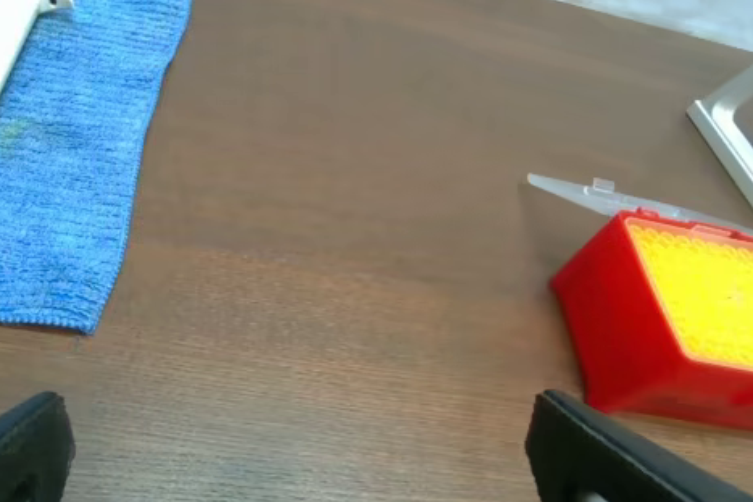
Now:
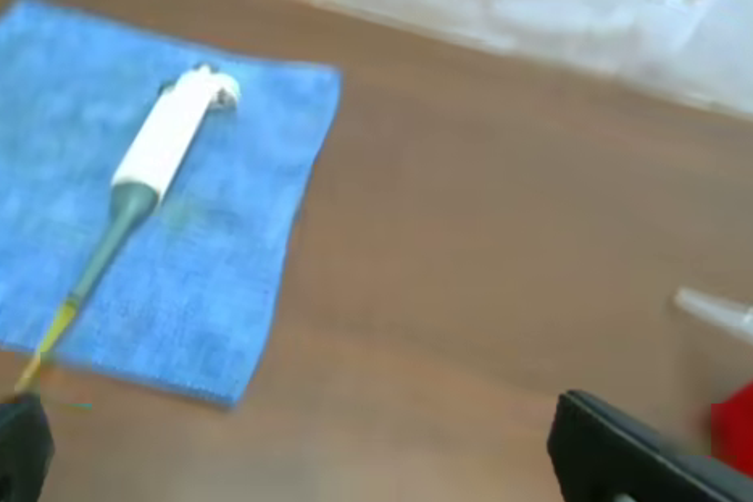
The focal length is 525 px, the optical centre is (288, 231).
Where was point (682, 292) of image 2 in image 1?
[531, 177]
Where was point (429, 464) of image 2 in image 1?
[300, 361]
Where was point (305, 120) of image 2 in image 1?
[155, 24]
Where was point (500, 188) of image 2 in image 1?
[365, 86]
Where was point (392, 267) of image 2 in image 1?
[257, 173]
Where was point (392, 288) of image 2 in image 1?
[257, 194]
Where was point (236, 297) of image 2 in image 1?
[84, 219]
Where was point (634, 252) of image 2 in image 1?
[491, 140]
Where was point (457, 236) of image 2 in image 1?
[323, 137]
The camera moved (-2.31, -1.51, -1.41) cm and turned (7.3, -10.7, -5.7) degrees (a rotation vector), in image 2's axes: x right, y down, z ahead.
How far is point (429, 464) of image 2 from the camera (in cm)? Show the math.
In image 1: (300, 361)
Lens distortion: small
Without the rotation = (300, 361) rotated by (-7.3, 10.7, 5.7) degrees = (385, 444)
Disparity in x = 385 − 429 = -44 px
Pixels from centre = 385 − 288 = 97 px
Depth = (focal length × move right − pixels from centre × move ahead) ÷ disparity = (525 × (-2.31) − 97 × (-1.41)) ÷ (-44) = (-1212.75 − (-136.77)) ÷ (-44) = -1075.98 ÷ (-44) = 24.5 cm
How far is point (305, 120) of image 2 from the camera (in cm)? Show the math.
In image 1: (155, 24)
Lens distortion: small
Without the rotation = (155, 24) rotated by (-7.3, 10.7, 5.7) degrees = (275, 96)
Disparity in x = 275 − 305 = -30 px
Pixels from centre = 275 − 288 = -13 px
Depth = (focal length × move right − pixels from centre × move ahead) ÷ disparity = (525 × (-2.31) − (-13) × (-1.41)) ÷ (-30) = (-1212.75 − 18.33) ÷ (-30) = -1231.08 ÷ (-30) = 41.0 cm
